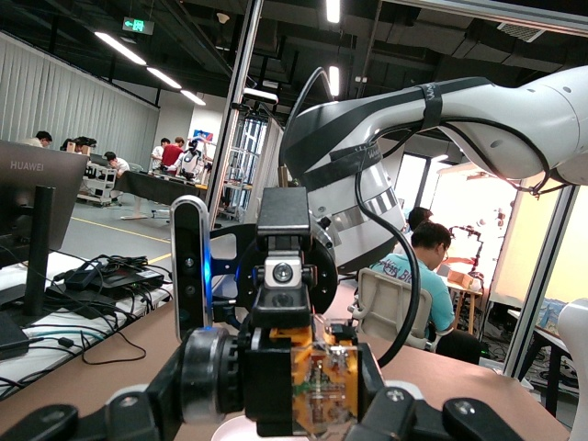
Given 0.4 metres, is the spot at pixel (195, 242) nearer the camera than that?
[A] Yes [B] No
A
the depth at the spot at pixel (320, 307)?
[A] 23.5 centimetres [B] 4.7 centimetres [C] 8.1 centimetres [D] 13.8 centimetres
A
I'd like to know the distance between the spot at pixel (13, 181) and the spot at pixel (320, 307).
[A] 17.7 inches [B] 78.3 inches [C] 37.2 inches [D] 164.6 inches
C
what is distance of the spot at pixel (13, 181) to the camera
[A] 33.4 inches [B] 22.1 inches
A
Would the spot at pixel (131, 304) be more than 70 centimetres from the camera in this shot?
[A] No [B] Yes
B
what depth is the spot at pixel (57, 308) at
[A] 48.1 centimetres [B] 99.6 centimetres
B
